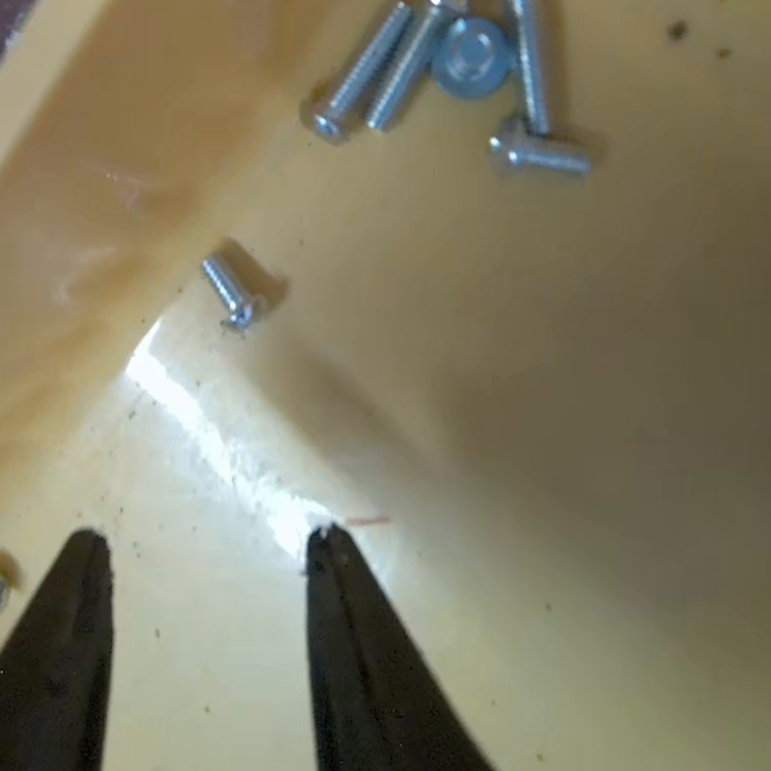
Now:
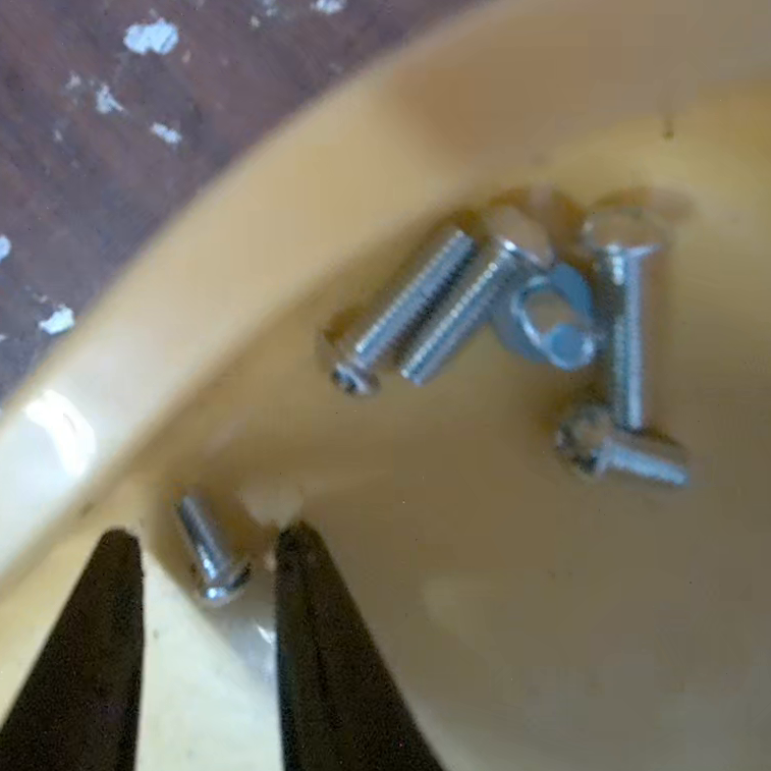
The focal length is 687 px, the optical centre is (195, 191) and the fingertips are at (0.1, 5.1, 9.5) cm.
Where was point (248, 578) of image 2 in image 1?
[260, 312]
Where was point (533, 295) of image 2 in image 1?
[459, 40]
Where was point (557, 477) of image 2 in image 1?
[494, 186]
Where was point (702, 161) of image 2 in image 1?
out of view
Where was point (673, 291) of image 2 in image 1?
[566, 25]
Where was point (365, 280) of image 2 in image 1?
[334, 60]
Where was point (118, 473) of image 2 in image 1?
[151, 241]
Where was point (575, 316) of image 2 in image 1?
[492, 53]
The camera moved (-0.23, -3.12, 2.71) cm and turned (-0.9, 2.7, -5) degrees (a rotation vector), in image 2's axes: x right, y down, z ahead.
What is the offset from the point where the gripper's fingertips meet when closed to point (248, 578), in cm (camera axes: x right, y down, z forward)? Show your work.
In image 1: (260, 312)
Lens distortion: small
With the camera's turn undone = (260, 312) rotated by (0.9, -2.7, 5) degrees = (217, 304)
Parallax in y = 304 - 578 = -274 px
Pixels from centre = 304 - 191 = 113 px
Depth = (focal length * move down - pixels from centre * move ahead) / parallax = (687 * (-3.12) - 113 * 2.71) / (-274) = (-2143.44 - 306.23) / (-274) = -2449.67 / (-274) = 8.9 cm
Right of the camera ~ 0.7 cm
Down from the camera ~ 4.7 cm
From the fingertips = (right, down, depth) - fingertips = (0.7, 4.7, 8.9) - (0.1, 5.1, 9.5) = (0.6, -0.4, -0.6) cm
Between the fingers? yes
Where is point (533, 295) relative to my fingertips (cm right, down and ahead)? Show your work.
In image 1: (459, 40)
Lens distortion: small, but non-square pixels can throw off triangulation
Depth ~ 8.2 cm
Right of the camera = (x - centre x) * depth / focal length = (533 - 195) * 8.2 / 687 = 4.0 cm
Down from the camera = (y - centre y) * depth / focal length = (295 - 191) * 8.2 / 687 = 1.2 cm
From the fingertips = (right, down, depth) - fingertips = (4.0, 1.2, 8.2) - (0.1, 5.1, 9.5) = (3.9, -3.9, -1.3) cm
Between the fingers? no
